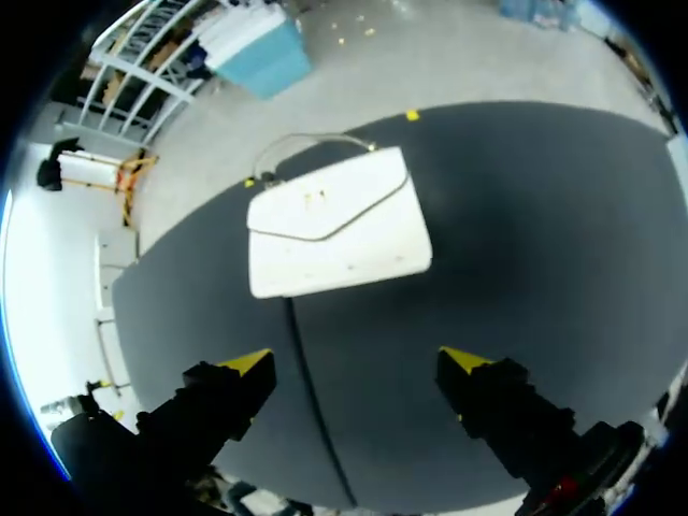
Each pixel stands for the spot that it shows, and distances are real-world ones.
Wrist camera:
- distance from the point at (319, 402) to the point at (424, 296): 21.2 centimetres
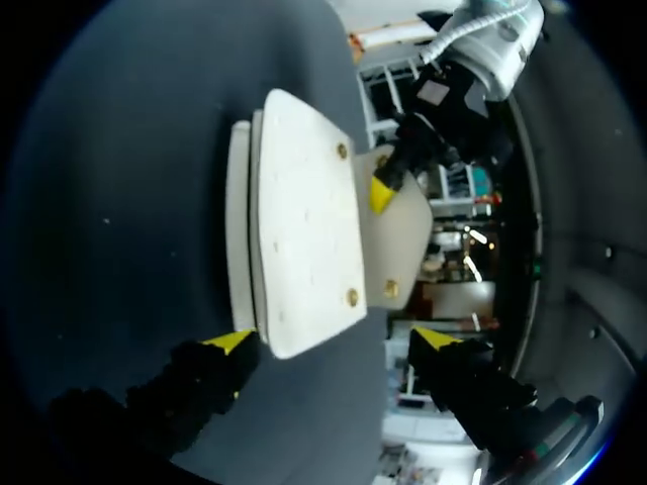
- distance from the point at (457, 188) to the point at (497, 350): 277.8 centimetres
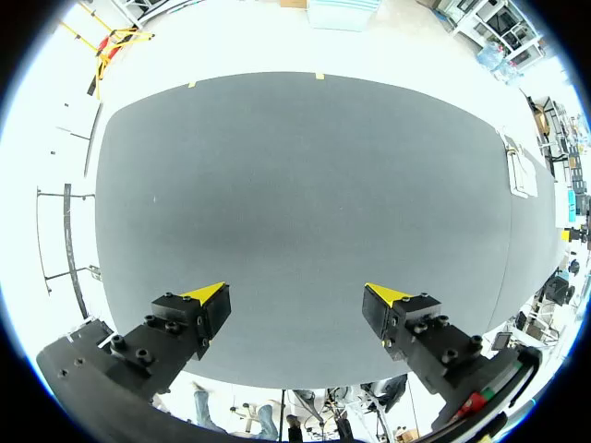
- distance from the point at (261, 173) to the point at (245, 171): 2.9 centimetres
